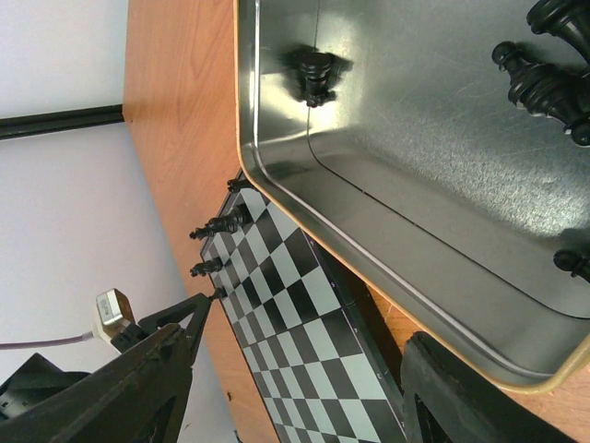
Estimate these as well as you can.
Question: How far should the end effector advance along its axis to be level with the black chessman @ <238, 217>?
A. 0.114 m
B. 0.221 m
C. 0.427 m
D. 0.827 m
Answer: B

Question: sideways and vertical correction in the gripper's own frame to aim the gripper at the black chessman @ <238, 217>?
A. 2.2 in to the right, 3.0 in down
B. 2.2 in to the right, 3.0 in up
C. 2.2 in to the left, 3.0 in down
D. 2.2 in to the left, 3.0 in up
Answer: C

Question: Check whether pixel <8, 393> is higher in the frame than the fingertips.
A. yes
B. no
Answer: B

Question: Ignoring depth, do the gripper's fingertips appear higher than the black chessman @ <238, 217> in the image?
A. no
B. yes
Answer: A

